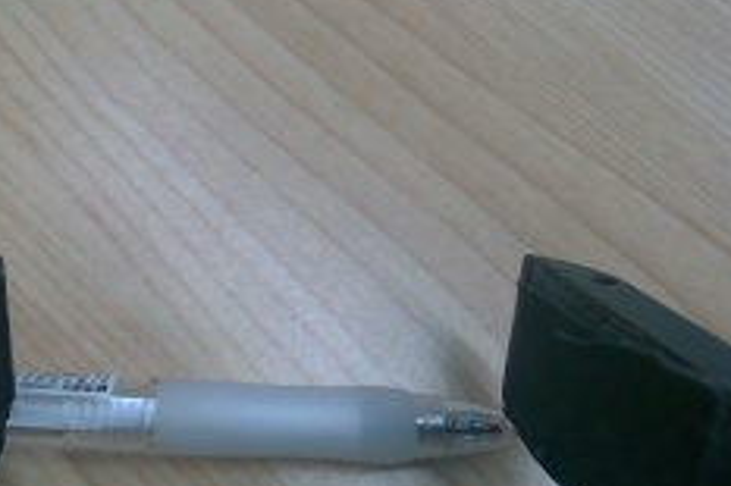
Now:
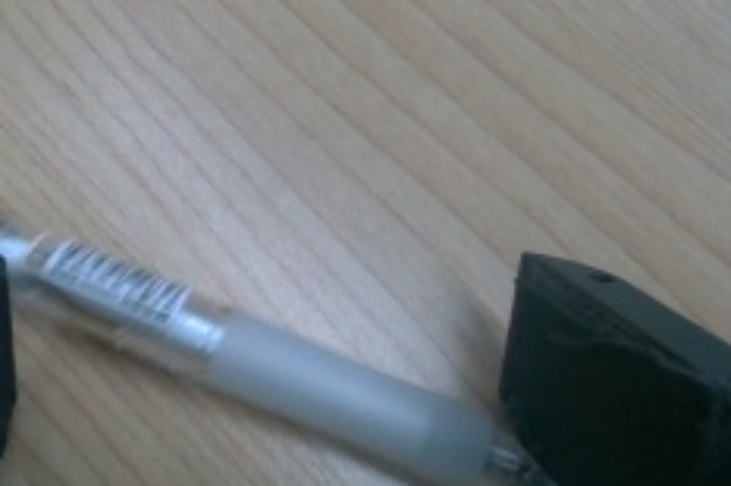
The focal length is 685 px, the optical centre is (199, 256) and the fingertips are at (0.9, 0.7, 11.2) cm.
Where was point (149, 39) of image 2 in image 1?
[104, 87]
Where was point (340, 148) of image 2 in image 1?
[280, 179]
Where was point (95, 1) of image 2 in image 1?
[53, 54]
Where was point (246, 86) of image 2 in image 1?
[194, 126]
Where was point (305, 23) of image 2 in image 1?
[248, 64]
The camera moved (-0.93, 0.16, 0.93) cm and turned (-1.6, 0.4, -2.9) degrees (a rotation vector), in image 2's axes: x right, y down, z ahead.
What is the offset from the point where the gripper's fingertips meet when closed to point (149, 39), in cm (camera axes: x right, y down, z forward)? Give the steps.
In image 1: (104, 87)
Lens distortion: small
Corrected for the turn = (104, 87) rotated by (1.6, -0.4, 2.9) degrees = (108, 62)
Disparity in x = 108 − 149 = -41 px
Pixels from centre = 108 − 199 = -91 px
Depth = (focal length × move right − pixels from centre × move ahead) ÷ disparity = (685 × (-0.93) − (-91) × 0.93) ÷ (-41) = (-637.05 − (-84.63)) ÷ (-41) = -552.42 ÷ (-41) = 13.5 cm
Right of the camera = (x − centre x) × depth ÷ focal length = (149 − 199) × 13.5 ÷ 685 = -1.0 cm
Down from the camera = (y − centre y) × depth ÷ focal length = (39 − 256) × 13.5 ÷ 685 = -4.3 cm
Offset = (right, down, depth) − fingertips = (-1.0, -4.3, 13.5) − (0.9, 0.7, 11.2) = (-1.9, -5.0, 2.3) cm
Is that point where the fingertips would close? no
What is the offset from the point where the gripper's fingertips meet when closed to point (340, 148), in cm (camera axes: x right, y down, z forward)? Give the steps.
In image 1: (280, 179)
Lens distortion: small
Corrected for the turn = (280, 179) rotated by (1.6, -0.4, 2.9) degrees = (280, 164)
Disparity in x = 280 − 340 = -60 px
Pixels from centre = 280 − 199 = 81 px
Depth = (focal length × move right − pixels from centre × move ahead) ÷ disparity = (685 × (-0.93) − 81 × 0.93) ÷ (-60) = (-637.05 − 75.33) ÷ (-60) = -712.38 ÷ (-60) = 11.9 cm
Right of the camera = (x − centre x) × depth ÷ focal length = (340 − 199) × 11.9 ÷ 685 = 2.4 cm
Down from the camera = (y − centre y) × depth ÷ focal length = (148 − 256) × 11.9 ÷ 685 = -1.9 cm
Offset = (right, down, depth) − fingertips = (2.4, -1.9, 11.9) − (0.9, 0.7, 11.2) = (1.5, -2.6, 0.7) cm
Is that point where the fingertips would close? no
